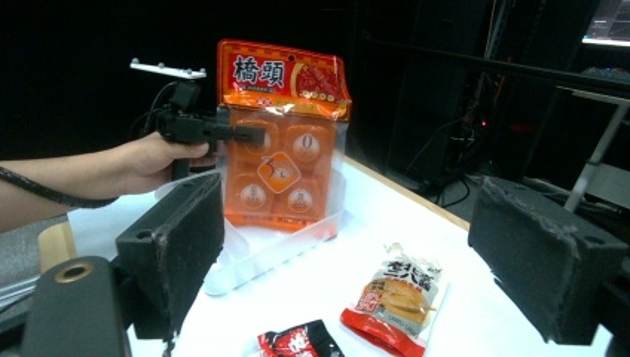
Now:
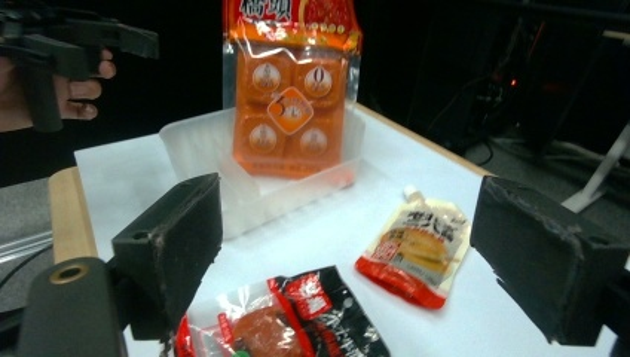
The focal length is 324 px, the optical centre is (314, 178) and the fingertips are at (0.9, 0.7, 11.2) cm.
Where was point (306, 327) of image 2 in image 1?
out of view
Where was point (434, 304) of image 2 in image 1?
[414, 353]
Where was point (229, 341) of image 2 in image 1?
out of view
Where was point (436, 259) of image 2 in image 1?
[414, 309]
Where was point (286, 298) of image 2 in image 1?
[276, 353]
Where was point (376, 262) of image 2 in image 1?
[360, 314]
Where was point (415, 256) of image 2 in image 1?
[395, 307]
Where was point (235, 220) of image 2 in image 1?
[227, 277]
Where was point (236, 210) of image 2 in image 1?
[228, 268]
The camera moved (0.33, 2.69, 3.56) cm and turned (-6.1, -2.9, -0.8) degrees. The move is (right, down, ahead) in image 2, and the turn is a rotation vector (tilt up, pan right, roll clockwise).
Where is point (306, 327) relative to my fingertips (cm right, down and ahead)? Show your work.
Same point in image 1: out of view, so can't triangulate
Estimated depth ≈ 27.0 cm
Right of the camera ≈ -0.6 cm
Down from the camera ≈ 12.6 cm
Offset = (right, down, depth) - fingertips = (-0.6, 12.6, 27.0) - (0.9, 0.7, 11.2) = (-1.5, 11.9, 15.8) cm
Between the fingers? no
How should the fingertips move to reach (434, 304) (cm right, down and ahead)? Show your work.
Same point in image 1: (414, 353)
Lens distortion: small, but there's too little parallax to triangulate reliably
Estimated depth ≈ 29.7 cm
Right of the camera = (x - centre x) · depth / focal length = (434 - 314) · 29.7 / 324 = 11.0 cm
Down from the camera = (y - centre y) · depth / focal length = (304 - 178) · 29.7 / 324 = 11.5 cm
Offset = (right, down, depth) - fingertips = (11.0, 11.5, 29.7) - (0.9, 0.7, 11.2) = (10.1, 10.8, 18.5) cm
Between the fingers? no
